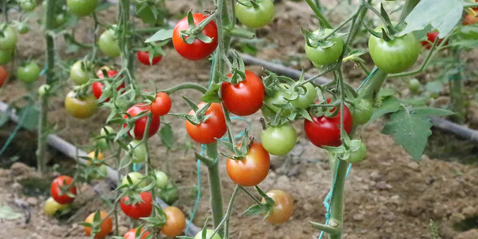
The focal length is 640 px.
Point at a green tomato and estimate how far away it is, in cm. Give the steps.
Pixel: (394, 52)
Edge pixels: (369, 51), (419, 52)
Apparent size = sqrt((419 - 369)^2 + (52 - 51)^2) = 50 px
Actual size ≈ 4.4 cm
Distance from the camera = focal length * actual size / apparent size = 640 * 4.4 / 50 = 56.3 cm
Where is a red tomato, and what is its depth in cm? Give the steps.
Pixel: (327, 128)
Edge pixels: (307, 136), (351, 119)
Apparent size = sqrt((351 - 307)^2 + (136 - 119)^2) = 47 px
Actual size ≈ 4.5 cm
Distance from the camera = focal length * actual size / apparent size = 640 * 4.5 / 47 = 61.3 cm
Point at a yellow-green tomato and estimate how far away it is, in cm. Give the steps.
Pixel: (325, 52)
Edge pixels: (309, 59), (341, 38)
Apparent size = sqrt((341 - 309)^2 + (59 - 38)^2) = 38 px
Actual size ≈ 3.4 cm
Distance from the camera = focal length * actual size / apparent size = 640 * 3.4 / 38 = 57.3 cm
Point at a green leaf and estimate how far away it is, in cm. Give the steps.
Pixel: (409, 132)
Edge pixels: (392, 113), (424, 149)
Apparent size = sqrt((424 - 392)^2 + (149 - 113)^2) = 48 px
Actual size ≈ 5.4 cm
Distance from the camera = focal length * actual size / apparent size = 640 * 5.4 / 48 = 72.0 cm
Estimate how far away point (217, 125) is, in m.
0.619
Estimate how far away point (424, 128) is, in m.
0.716
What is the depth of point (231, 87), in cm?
57.6
